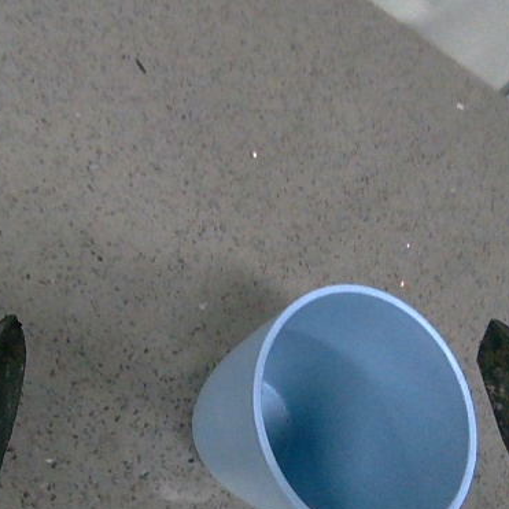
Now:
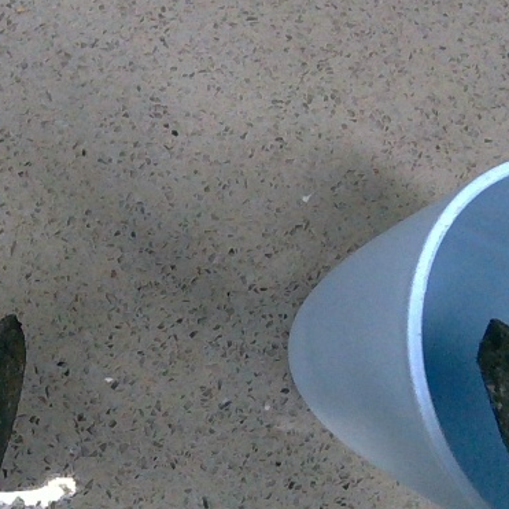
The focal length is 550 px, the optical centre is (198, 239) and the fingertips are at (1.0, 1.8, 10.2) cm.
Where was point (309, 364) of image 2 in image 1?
[205, 437]
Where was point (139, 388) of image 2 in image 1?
[74, 466]
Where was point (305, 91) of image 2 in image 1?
[199, 223]
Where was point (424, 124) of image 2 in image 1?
[290, 245]
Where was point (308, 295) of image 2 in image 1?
[205, 382]
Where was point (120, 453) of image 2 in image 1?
out of view
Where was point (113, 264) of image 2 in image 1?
[52, 365]
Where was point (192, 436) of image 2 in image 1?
[118, 504]
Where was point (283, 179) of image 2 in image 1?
[184, 291]
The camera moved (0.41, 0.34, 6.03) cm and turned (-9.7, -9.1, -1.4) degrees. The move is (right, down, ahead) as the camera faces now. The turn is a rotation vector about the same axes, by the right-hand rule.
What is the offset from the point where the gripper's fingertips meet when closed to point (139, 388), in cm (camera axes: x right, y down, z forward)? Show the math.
Match in image 1: (74, 466)
Lens distortion: small
Without the rotation = (74, 466) rotated by (9.7, 9.1, 1.4) degrees = (164, 358)
Disparity in y = 358 - 388 = -30 px
Pixels from centre = 358 - 239 = 119 px
Depth = (focal length * move down - pixels from centre * move ahead) / disparity = (550 * 0.34 - 119 * 6.03) / (-30) = (187 - 717.57) / (-30) = -530.57 / (-30) = 17.7 cm
Right of the camera = (x - centre x) * depth / focal length = (139 - 198) * 17.7 / 550 = -1.9 cm
Down from the camera = (y - centre y) * depth / focal length = (388 - 239) * 17.7 / 550 = 4.8 cm
From the fingertips = (right, down, depth) - fingertips = (-1.9, 4.8, 17.7) - (1.0, 1.8, 10.2) = (-2.9, 3.0, 7.5) cm
Would closing now pinch that exact spot? no
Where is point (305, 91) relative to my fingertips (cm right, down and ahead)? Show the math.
Match in image 1: (199, 223)
Lens distortion: small
Without the rotation = (199, 223) rotated by (9.7, 9.1, 1.4) degrees = (290, 129)
Disparity in y = 129 - 91 = 38 px
Pixels from centre = 129 - 239 = -110 px
Depth = (focal length * move down - pixels from centre * move ahead) / disparity = (550 * 0.34 - (-110) * 6.03) / 38 = (187 - (-663.3)) / 38 = 850.3 / 38 = 22.4 cm
Right of the camera = (x - centre x) * depth / focal length = (305 - 198) * 22.4 / 550 = 4.4 cm
Down from the camera = (y - centre y) * depth / focal length = (91 - 239) * 22.4 / 550 = -6.0 cm
From the fingertips = (right, down, depth) - fingertips = (4.4, -6.0, 22.4) - (1.0, 1.8, 10.2) = (3.4, -7.8, 12.2) cm
Would closing now pinch that exact spot? no
